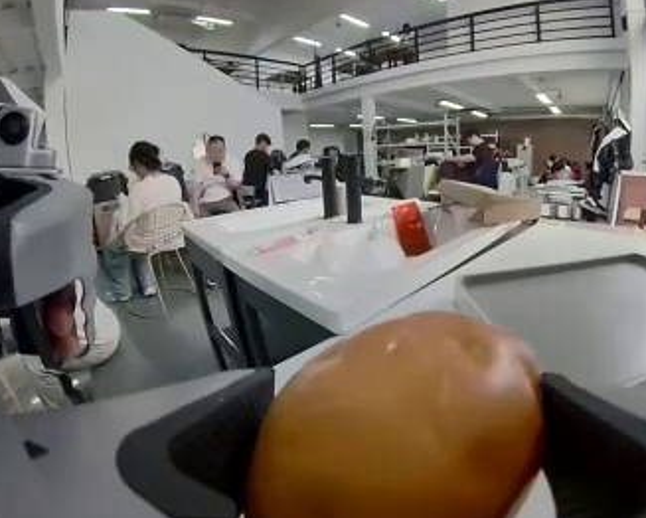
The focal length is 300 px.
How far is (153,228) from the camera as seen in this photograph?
6.605 feet

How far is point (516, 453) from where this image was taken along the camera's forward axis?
6.7cm

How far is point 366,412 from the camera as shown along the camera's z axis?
0.253 feet

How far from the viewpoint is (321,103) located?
6.445 meters

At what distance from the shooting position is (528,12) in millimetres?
3152

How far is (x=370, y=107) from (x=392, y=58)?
3.803ft

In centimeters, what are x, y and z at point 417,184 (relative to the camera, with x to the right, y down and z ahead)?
(102.0, -81.3, 305.6)

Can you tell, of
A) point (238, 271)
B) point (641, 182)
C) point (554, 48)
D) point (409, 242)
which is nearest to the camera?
point (238, 271)

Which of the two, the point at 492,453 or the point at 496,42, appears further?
the point at 496,42

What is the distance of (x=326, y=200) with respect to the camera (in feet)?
3.025

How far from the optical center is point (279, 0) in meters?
5.497

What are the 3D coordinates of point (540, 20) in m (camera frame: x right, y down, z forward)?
(3.359, -3.948, 3.075)

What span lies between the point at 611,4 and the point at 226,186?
20.266 ft

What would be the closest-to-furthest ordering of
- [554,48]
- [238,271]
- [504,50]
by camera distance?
[238,271] → [554,48] → [504,50]

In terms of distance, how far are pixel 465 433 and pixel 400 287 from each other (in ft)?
1.298

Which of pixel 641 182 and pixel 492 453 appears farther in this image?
pixel 641 182

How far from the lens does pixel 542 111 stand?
4902 millimetres

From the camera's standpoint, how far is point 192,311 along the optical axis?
2293mm

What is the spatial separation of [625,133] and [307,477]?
4124 mm

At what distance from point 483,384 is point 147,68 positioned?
5.787 metres

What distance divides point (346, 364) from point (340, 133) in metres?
7.371

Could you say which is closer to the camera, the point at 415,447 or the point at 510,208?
the point at 415,447

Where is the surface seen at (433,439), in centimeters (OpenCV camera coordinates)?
(2.7, 4.9, 6.9)
